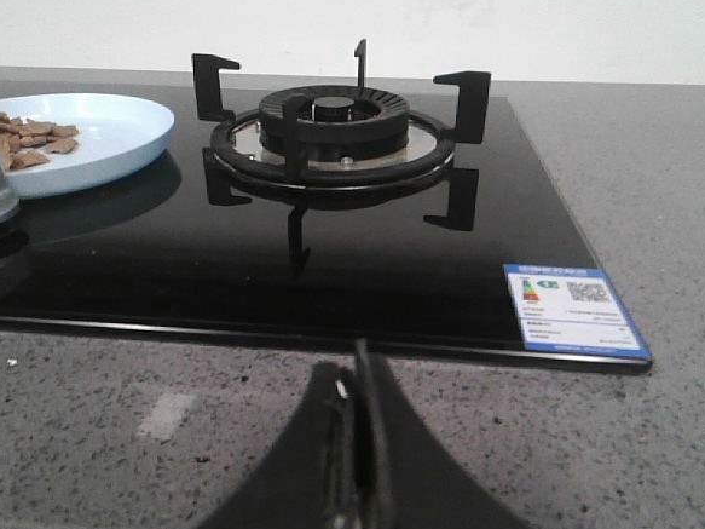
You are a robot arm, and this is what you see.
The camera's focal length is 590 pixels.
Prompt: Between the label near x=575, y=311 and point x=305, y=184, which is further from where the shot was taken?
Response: point x=305, y=184

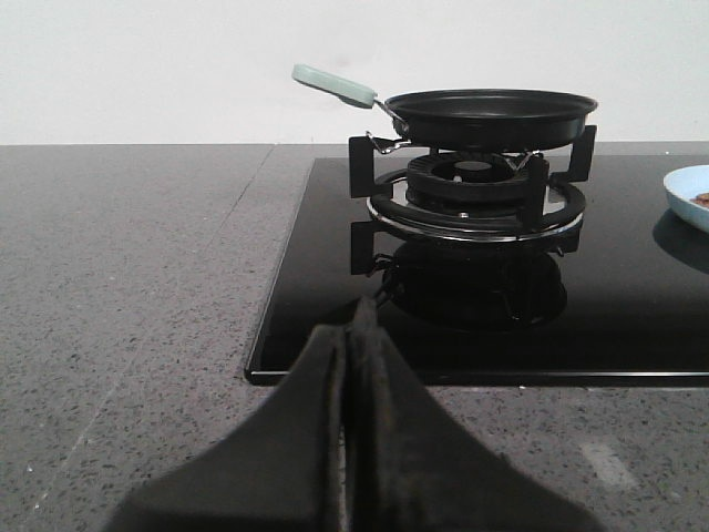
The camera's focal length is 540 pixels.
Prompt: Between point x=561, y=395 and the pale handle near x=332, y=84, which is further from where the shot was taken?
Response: the pale handle near x=332, y=84

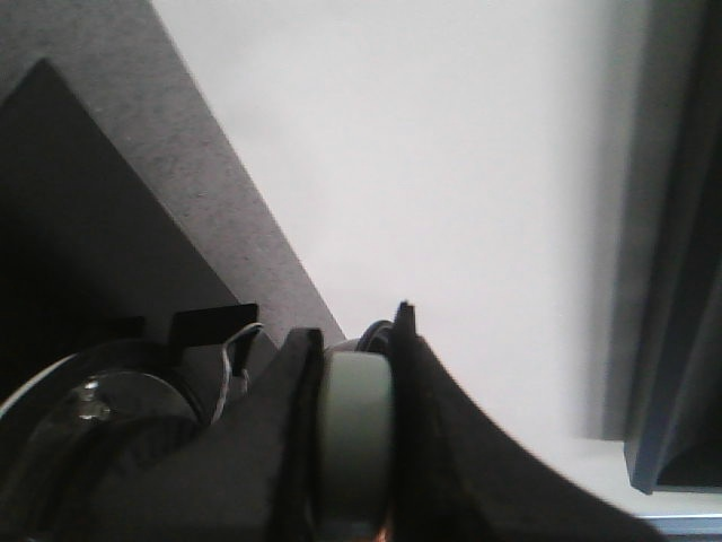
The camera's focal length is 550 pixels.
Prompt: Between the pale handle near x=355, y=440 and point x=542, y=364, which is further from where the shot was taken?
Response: point x=542, y=364

